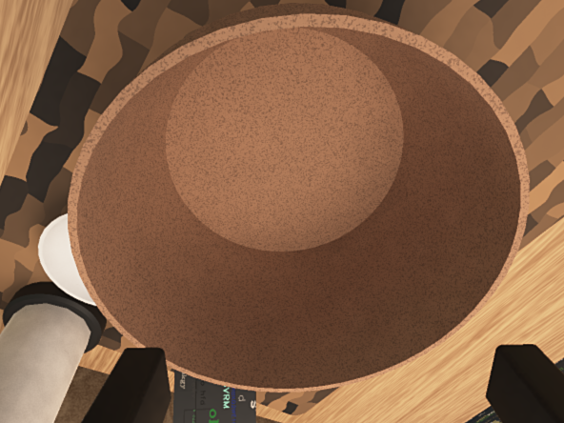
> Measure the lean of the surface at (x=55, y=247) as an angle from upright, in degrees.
39
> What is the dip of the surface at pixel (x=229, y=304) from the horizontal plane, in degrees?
84
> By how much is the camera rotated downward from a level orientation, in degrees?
58
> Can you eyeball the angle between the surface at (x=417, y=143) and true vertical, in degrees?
18
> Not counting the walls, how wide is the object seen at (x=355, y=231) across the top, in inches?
8.6
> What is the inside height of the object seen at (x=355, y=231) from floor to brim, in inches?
5.1
